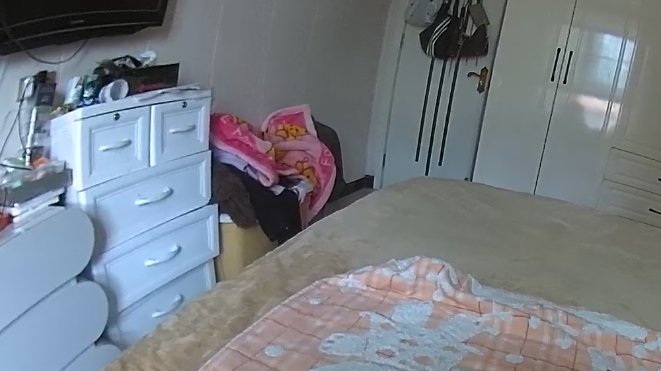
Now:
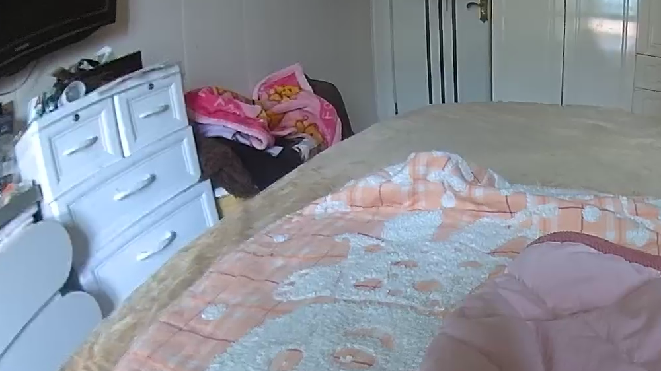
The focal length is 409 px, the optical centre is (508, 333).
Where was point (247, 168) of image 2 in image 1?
[252, 203]
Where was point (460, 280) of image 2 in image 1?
[444, 359]
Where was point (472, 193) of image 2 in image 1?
[455, 295]
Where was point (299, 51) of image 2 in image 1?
[308, 90]
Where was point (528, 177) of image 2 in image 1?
[495, 278]
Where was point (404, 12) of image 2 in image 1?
[409, 69]
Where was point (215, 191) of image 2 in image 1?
[220, 217]
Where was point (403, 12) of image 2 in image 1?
[408, 69]
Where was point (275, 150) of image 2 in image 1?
[278, 189]
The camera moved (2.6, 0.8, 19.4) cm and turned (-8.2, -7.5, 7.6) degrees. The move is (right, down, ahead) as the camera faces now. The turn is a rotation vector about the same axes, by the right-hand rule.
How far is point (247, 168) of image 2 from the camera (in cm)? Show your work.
Match in image 1: (252, 203)
Lens distortion: too large to triangulate
Depth ≈ 103.8 cm
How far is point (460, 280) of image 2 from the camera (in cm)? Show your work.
Match in image 1: (444, 359)
Lens distortion: small
Without the rotation = (444, 359) rotated by (8.2, 7.5, -7.6) degrees = (498, 305)
Shift in x = 498 - 460 = 38 px
Pixels from centre = 498 - 508 = -10 px
Depth = (focal length × move right - pixels from centre × move ahead) / shift = (409 × 2.6 - (-10) × 19.4) / 38 = (1063.4 - (-194)) / 38 = 1257.4 / 38 = 33.1 cm
